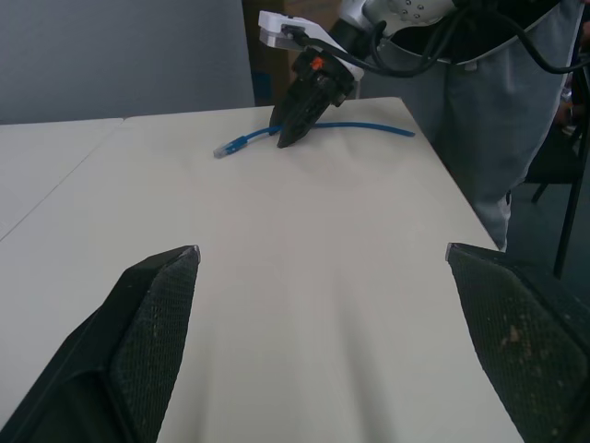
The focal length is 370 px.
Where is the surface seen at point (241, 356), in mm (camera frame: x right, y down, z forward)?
(-31, 76, 207)

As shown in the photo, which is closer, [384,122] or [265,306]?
[265,306]

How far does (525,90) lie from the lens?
0.58 m

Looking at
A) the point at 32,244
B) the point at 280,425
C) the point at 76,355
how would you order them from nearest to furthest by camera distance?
the point at 76,355 → the point at 280,425 → the point at 32,244

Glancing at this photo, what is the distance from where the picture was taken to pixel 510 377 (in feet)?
0.24

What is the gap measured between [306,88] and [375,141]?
0.10m

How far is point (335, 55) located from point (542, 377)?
1.143ft

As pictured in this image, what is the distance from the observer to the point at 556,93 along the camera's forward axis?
0.58 meters

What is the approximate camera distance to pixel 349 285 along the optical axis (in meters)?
0.24

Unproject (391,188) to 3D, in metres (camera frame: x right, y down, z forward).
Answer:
(0.090, -0.032, 0.340)

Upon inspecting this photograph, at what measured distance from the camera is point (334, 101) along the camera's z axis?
0.38 metres

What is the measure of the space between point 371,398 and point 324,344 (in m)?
0.04

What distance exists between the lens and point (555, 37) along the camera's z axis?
1.688 feet

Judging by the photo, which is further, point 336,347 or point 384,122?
point 384,122

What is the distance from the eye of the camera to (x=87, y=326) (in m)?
0.06

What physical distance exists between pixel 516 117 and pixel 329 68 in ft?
1.36

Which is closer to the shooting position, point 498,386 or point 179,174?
point 498,386

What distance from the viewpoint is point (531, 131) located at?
0.62 meters

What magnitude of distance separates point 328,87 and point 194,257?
0.31 metres

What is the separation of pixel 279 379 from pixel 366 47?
13.33 inches

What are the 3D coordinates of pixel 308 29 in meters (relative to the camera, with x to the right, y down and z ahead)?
(0.013, -0.189, 0.351)

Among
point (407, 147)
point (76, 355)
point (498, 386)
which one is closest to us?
point (76, 355)

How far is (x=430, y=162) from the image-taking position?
0.38 meters
